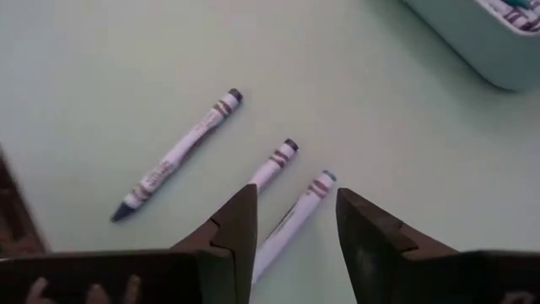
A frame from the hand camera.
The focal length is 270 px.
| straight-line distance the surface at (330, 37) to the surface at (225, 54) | 0.066 meters |
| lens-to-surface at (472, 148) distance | 0.146 meters |
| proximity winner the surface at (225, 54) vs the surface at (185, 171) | The surface at (185, 171) |
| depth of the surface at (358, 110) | 0.154 meters |
